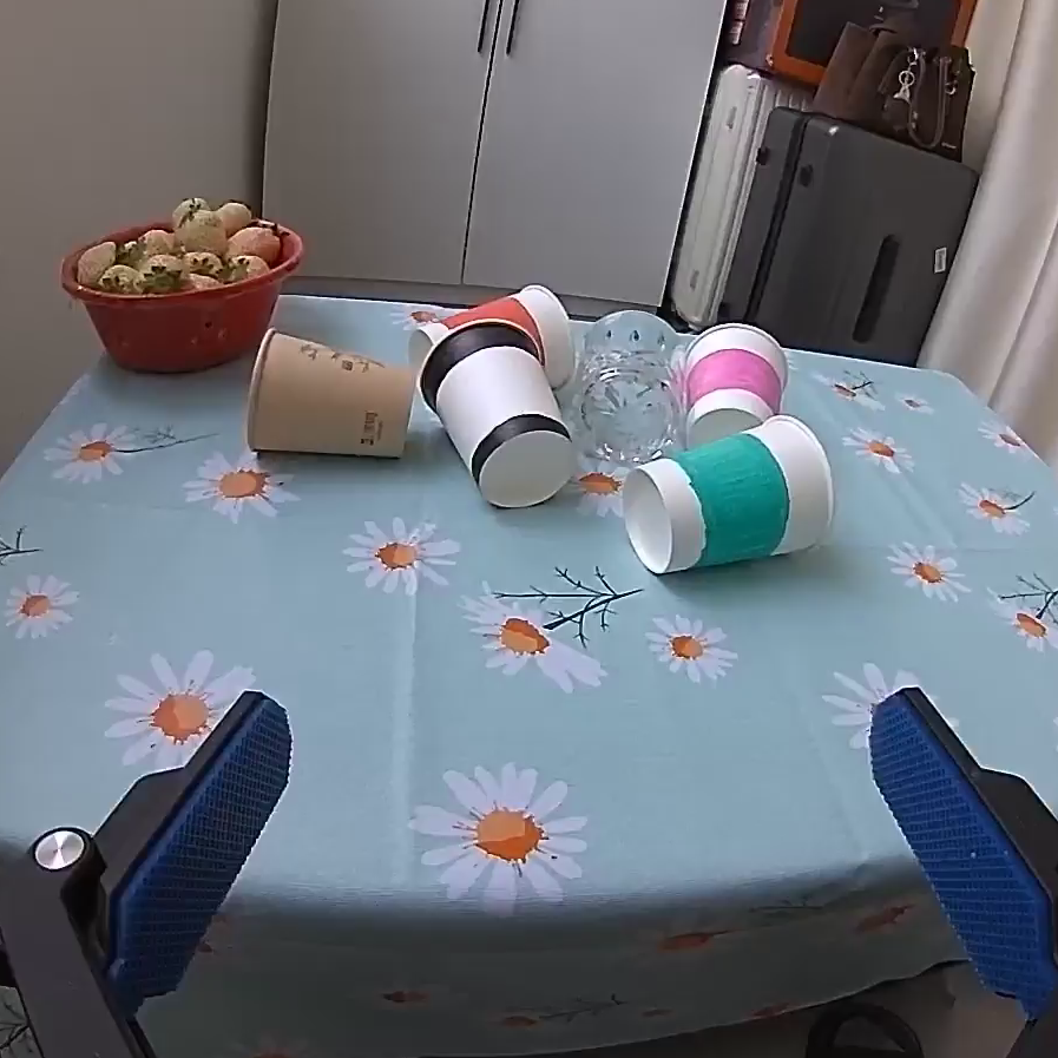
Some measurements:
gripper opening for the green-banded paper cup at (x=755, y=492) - 6.1 centimetres
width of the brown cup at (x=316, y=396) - 5.5 centimetres
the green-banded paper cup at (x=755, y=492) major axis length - 10.8 centimetres
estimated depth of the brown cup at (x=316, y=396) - 36.2 centimetres
